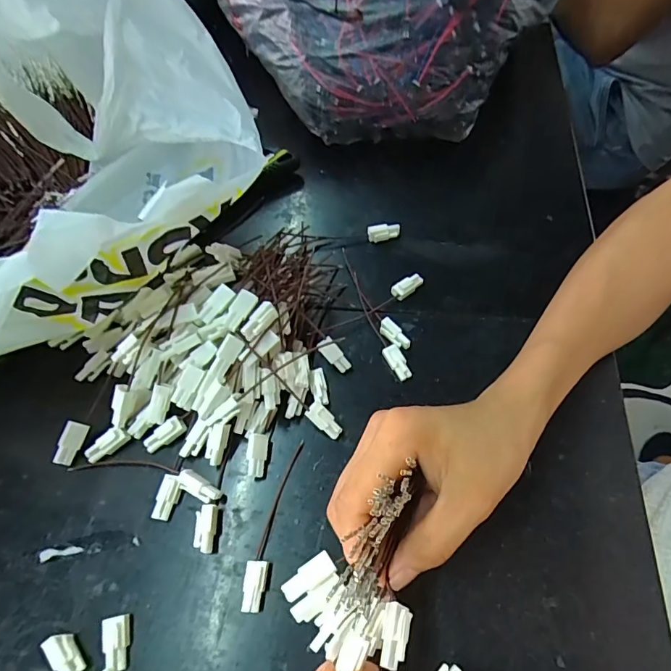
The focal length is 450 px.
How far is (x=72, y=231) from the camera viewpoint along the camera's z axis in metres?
0.231

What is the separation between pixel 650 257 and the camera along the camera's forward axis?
0.279 metres

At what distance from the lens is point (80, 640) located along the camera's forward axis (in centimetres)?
23.7

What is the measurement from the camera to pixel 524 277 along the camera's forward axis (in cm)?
33.2

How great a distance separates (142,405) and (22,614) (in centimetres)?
12.1

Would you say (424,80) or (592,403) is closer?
(592,403)

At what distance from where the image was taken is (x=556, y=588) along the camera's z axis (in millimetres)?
222

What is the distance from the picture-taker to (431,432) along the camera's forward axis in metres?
0.196

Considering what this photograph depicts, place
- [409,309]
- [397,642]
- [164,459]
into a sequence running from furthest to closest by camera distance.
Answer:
1. [409,309]
2. [164,459]
3. [397,642]

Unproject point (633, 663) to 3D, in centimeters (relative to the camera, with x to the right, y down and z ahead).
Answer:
(15.8, 17.5, 19.9)

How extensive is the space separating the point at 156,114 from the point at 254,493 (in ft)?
0.780

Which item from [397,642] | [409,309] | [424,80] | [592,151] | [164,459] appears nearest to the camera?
[397,642]

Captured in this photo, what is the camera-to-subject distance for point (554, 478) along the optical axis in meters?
0.253

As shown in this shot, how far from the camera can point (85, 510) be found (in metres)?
0.274

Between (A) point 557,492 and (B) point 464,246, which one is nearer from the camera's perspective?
(A) point 557,492

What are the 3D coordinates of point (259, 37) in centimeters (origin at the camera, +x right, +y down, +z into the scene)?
(-5.6, -24.0, 40.9)

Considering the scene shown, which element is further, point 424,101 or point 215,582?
point 424,101

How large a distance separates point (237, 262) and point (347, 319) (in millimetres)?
81

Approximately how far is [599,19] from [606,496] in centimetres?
54.9

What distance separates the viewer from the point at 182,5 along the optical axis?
27.2 centimetres

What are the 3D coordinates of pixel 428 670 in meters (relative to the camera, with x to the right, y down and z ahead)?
(0.048, 0.173, 0.208)

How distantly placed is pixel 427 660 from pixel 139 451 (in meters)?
0.205

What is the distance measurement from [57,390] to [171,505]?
0.179 metres
